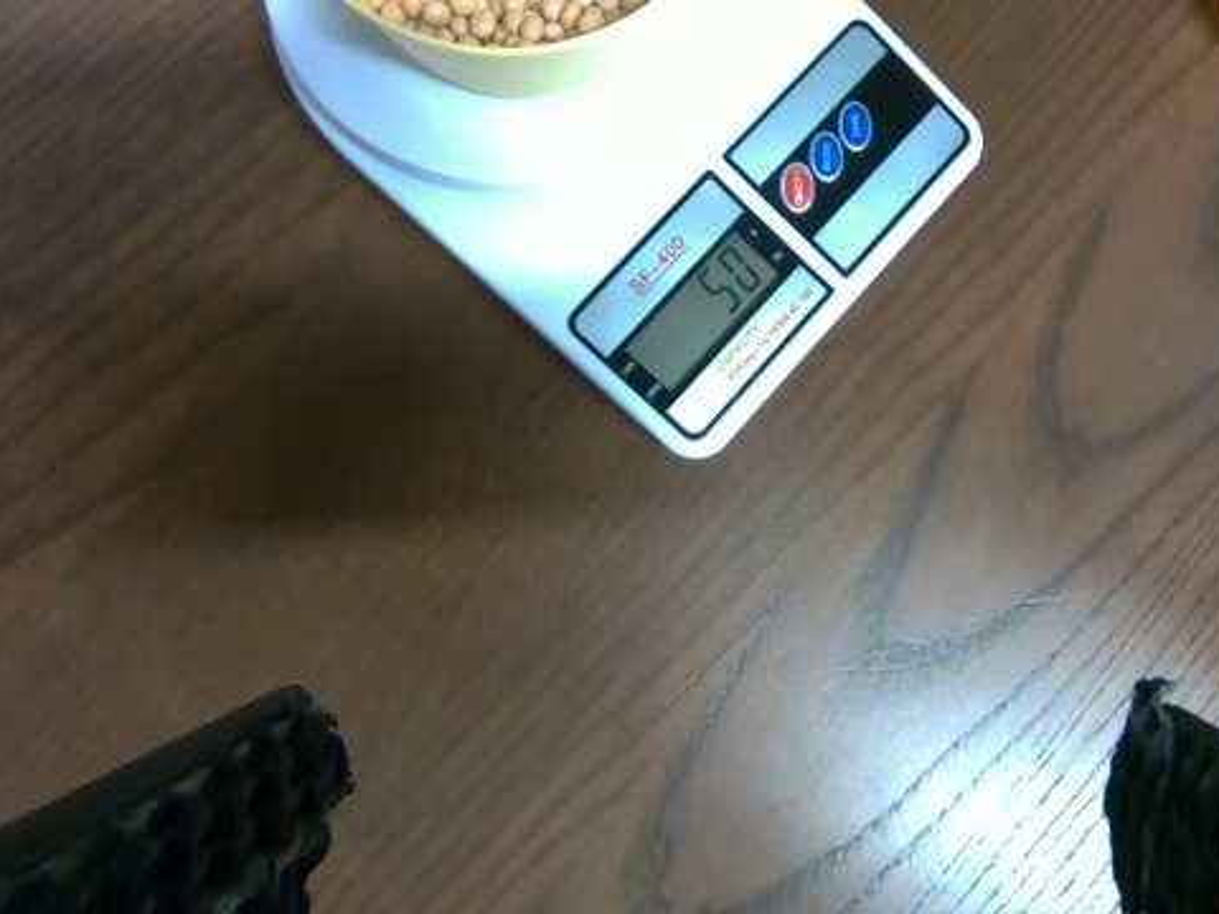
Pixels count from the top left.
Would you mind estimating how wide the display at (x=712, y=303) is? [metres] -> 0.020 metres
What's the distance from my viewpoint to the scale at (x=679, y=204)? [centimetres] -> 26.0 centimetres
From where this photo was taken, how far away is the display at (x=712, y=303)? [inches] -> 10.3 inches
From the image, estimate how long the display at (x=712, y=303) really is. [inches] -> 2.0 inches
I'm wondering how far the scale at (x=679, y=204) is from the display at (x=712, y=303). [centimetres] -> 3.3 centimetres
